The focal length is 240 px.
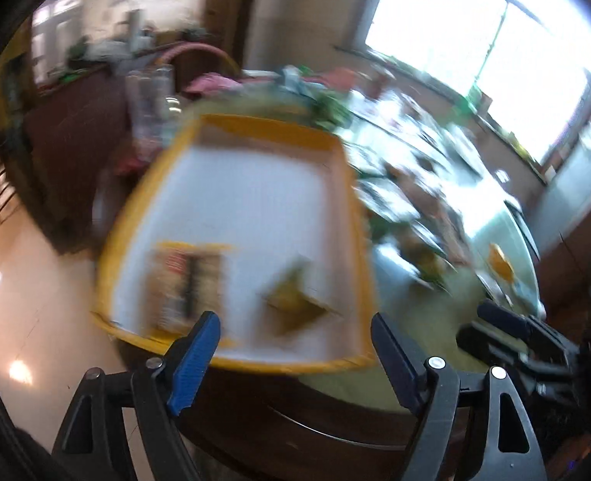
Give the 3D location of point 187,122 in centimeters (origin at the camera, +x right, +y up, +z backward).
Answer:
(-20.8, 23.0, -38.5)

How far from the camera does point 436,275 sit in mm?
246

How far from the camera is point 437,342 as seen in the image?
0.251 metres

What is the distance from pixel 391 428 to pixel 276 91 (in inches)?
22.27

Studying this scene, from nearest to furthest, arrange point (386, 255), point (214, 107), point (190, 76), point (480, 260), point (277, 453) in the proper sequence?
point (277, 453)
point (386, 255)
point (480, 260)
point (214, 107)
point (190, 76)

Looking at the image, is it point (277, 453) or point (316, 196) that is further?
point (316, 196)

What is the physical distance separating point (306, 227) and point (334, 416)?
20.3 centimetres

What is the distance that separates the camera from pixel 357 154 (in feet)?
1.229

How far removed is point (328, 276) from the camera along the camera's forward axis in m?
0.231

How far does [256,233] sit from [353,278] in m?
0.108

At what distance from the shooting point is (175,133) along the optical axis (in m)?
0.346

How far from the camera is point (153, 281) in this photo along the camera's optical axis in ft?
0.585

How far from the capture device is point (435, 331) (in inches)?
10.29

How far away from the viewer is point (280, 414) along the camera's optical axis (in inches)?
6.98

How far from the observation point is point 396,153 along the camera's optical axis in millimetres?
475

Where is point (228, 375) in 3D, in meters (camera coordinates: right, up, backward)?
(-0.063, -0.125, -0.190)

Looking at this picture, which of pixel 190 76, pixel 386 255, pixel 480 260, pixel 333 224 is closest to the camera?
pixel 333 224

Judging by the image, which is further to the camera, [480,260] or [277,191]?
[480,260]

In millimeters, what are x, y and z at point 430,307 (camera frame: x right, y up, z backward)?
(188, -91, -282)

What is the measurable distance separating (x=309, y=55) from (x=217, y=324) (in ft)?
6.333

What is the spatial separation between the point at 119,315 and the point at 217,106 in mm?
453

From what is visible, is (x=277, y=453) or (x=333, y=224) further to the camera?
(x=333, y=224)

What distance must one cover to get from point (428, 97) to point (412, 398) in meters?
1.774
